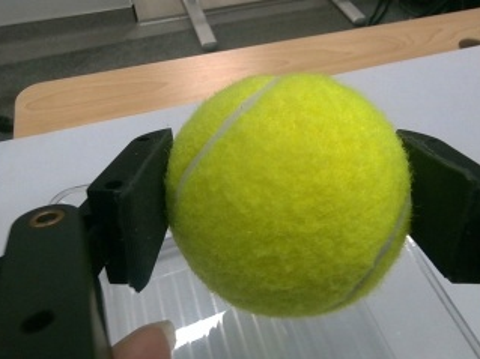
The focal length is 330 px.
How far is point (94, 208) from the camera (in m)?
0.08
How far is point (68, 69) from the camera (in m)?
1.35
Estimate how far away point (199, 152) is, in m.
0.09
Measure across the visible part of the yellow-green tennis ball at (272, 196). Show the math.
Physical span ~ 6.7 cm
Edges: (167, 196), (410, 196)
Apparent span = 410 - 167 = 243 px
